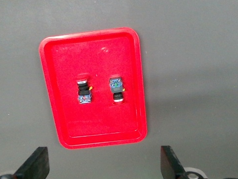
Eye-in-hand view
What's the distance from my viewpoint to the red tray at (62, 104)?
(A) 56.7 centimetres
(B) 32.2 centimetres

A

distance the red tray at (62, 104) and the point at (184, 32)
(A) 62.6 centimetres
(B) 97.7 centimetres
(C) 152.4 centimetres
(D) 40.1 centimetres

D

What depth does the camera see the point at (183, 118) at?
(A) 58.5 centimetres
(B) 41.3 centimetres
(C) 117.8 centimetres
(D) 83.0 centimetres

A

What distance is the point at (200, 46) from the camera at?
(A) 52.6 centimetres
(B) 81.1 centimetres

A

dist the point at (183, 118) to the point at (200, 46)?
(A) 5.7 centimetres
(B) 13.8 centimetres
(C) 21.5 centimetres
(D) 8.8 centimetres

C

